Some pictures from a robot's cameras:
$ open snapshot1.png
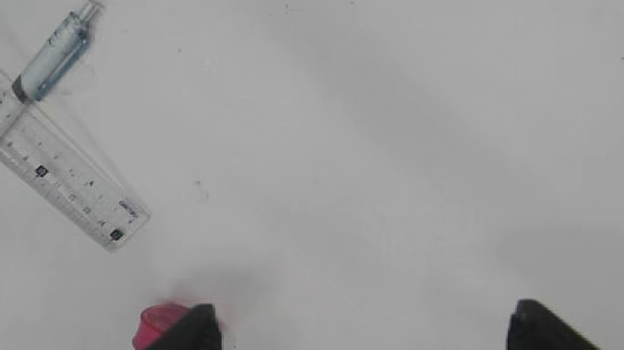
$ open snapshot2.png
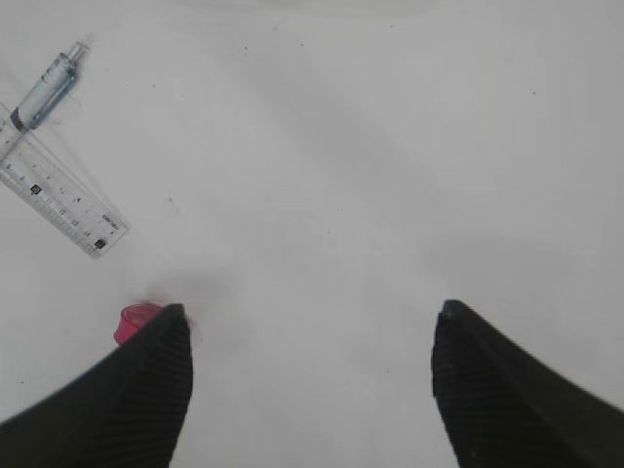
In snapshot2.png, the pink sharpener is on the left.
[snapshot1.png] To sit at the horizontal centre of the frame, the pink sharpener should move right.
